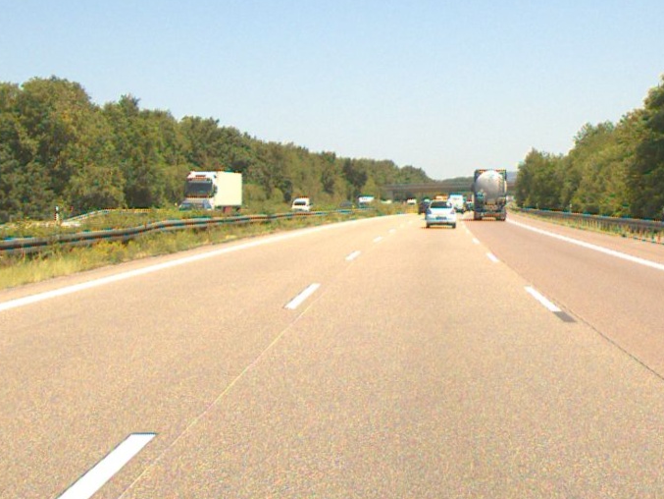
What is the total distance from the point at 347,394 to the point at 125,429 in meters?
2.57

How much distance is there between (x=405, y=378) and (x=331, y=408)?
209 cm

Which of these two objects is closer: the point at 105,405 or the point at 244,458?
the point at 244,458

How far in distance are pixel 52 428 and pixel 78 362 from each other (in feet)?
14.1

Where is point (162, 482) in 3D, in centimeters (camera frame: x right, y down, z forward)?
(-91, 119, 866)

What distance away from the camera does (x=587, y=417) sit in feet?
37.0

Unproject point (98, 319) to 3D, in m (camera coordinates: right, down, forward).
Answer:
(-2.94, 0.84, 20.32)

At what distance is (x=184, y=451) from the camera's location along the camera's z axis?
983cm

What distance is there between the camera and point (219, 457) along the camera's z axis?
9.58m

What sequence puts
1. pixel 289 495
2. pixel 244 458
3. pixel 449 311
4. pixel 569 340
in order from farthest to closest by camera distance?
pixel 449 311
pixel 569 340
pixel 244 458
pixel 289 495

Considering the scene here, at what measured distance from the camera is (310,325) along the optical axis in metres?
19.4

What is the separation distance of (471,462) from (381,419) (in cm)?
188

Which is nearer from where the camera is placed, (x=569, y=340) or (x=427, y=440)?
(x=427, y=440)

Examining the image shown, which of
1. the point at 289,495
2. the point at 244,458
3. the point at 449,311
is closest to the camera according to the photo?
the point at 289,495

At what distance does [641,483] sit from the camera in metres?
8.65

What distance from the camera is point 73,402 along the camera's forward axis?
1212cm

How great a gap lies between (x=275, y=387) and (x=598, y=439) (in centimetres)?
350

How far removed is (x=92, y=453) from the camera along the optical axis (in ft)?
31.9

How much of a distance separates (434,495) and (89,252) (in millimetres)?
28517

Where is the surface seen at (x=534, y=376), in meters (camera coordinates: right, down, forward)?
(1.81, 1.08, 14.10)

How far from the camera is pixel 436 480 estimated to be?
8.76 meters

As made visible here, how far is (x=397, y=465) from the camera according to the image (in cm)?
923
